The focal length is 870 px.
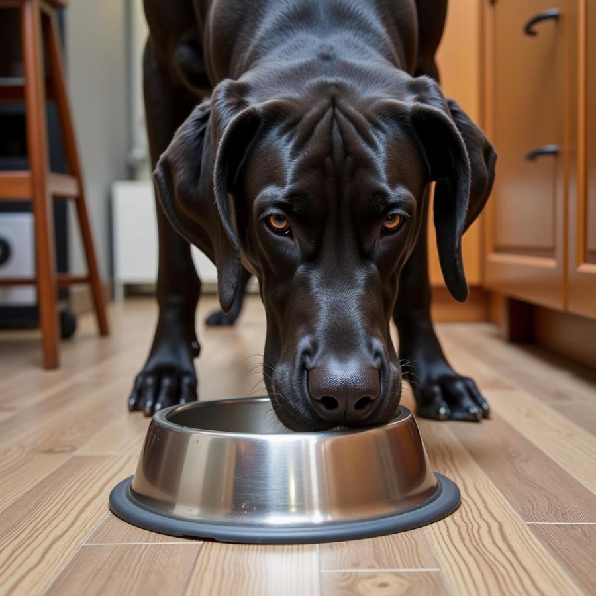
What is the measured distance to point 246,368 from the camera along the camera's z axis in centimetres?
262

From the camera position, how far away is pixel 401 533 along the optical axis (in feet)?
3.66

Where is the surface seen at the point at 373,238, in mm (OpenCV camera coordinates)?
(118, -94, 1360)

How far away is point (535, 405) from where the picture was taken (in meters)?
2.00

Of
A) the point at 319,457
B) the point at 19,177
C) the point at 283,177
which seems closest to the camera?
the point at 319,457

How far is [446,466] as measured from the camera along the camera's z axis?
4.87 ft

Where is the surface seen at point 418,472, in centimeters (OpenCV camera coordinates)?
(17, 25, 123)

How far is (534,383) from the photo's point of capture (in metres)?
2.31

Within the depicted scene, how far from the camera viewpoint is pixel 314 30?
1.71 metres

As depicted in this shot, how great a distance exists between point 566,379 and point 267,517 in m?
1.46

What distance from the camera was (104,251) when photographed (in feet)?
18.5

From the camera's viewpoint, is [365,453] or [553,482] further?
[553,482]

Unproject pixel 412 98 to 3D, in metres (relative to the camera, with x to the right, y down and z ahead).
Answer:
(0.20, -0.35, 1.55)

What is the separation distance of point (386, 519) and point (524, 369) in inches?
59.3

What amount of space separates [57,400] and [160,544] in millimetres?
1152

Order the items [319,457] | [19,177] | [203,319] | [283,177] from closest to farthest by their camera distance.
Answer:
[319,457], [283,177], [19,177], [203,319]

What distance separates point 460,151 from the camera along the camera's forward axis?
1478 millimetres

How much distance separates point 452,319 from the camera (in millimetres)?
3875

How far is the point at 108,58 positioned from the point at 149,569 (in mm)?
5090

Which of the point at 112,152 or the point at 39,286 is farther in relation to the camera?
the point at 112,152

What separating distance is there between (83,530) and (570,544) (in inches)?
24.7

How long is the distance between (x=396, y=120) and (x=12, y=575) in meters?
0.92

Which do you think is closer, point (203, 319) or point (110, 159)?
point (203, 319)
